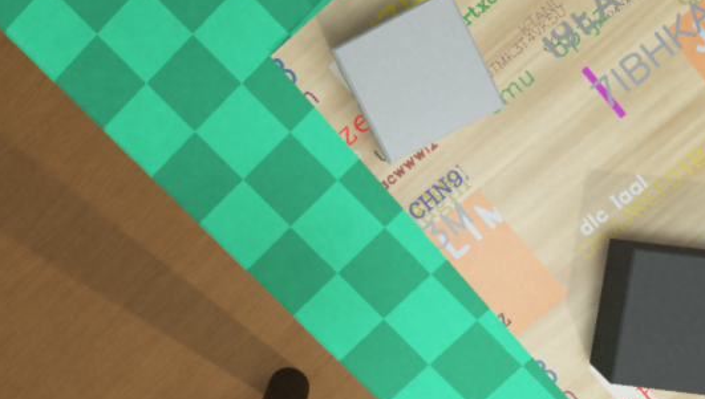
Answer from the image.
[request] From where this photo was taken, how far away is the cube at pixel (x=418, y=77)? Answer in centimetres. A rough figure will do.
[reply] 19 cm
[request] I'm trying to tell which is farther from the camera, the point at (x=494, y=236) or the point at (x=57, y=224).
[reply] the point at (x=57, y=224)
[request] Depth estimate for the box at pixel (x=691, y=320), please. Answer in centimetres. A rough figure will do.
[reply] 22 cm
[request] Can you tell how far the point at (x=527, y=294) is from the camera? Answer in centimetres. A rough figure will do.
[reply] 25 cm
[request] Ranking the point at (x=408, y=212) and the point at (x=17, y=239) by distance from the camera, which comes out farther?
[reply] the point at (x=17, y=239)
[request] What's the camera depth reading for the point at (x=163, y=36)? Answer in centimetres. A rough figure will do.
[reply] 24 cm
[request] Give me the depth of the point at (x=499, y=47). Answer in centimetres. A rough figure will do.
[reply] 24 cm
